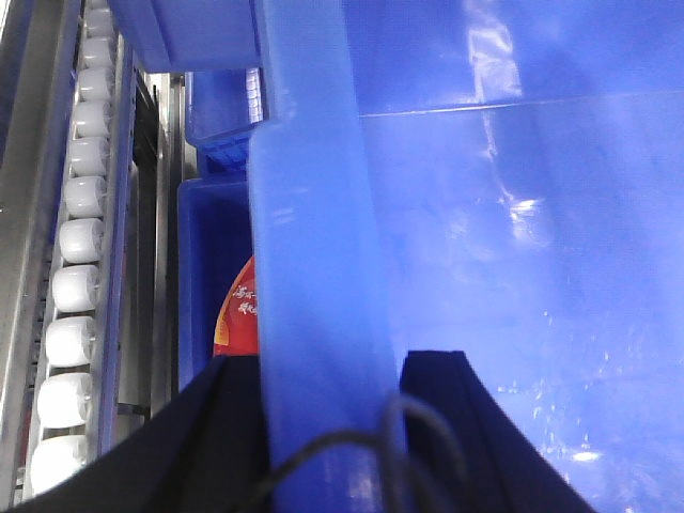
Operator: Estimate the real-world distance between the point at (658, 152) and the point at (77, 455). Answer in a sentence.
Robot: The point at (658, 152) and the point at (77, 455) sit about 0.382 m from each other.
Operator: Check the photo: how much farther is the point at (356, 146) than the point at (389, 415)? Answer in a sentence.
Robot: The depth of the point at (356, 146) exceeds that of the point at (389, 415) by 0.022 m.
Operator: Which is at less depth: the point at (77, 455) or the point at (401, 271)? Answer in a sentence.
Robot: Between the point at (77, 455) and the point at (401, 271), the one that comes first in depth is the point at (401, 271).
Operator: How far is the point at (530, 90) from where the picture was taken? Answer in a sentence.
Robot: The camera's distance to the point at (530, 90) comes out to 0.302 m.
